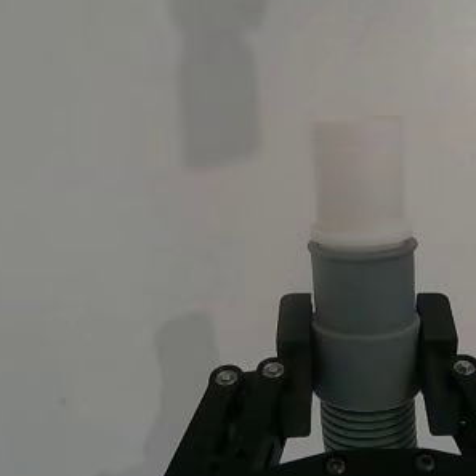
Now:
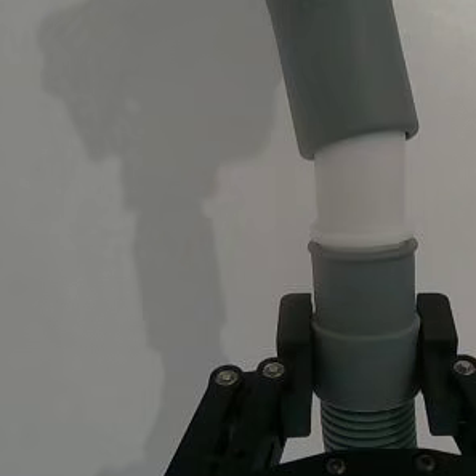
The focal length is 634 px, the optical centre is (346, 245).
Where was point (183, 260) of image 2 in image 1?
[245, 172]
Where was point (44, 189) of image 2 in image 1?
[126, 92]
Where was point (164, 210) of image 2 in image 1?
[232, 124]
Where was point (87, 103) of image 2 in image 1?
[174, 19]
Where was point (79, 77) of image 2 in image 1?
out of view
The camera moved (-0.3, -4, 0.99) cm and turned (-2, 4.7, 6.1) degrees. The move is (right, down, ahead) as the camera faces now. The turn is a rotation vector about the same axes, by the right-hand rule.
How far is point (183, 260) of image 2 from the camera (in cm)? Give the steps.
In image 1: (245, 172)
Lens distortion: small
Without the rotation = (245, 172) rotated by (2, -4.7, -6.1) degrees = (182, 162)
Shift in y = 162 - 260 = -98 px
Pixels from centre = 162 - 245 = -83 px
Depth = (focal length * move down - pixels from centre * move ahead) / shift = (634 * (-4) - (-83) * 0.99) / (-98) = (-2536 - (-82.17)) / (-98) = -2453.83 / (-98) = 25.0 cm
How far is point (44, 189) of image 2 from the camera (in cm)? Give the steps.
In image 1: (126, 92)
Lens distortion: small
Without the rotation = (126, 92) rotated by (2, -4.7, -6.1) degrees = (47, 91)
Shift in y = 91 - 189 = -98 px
Pixels from centre = 91 - 245 = -154 px
Depth = (focal length * move down - pixels from centre * move ahead) / shift = (634 * (-4) - (-154) * 0.99) / (-98) = (-2536 - (-152.46)) / (-98) = -2383.54 / (-98) = 24.3 cm
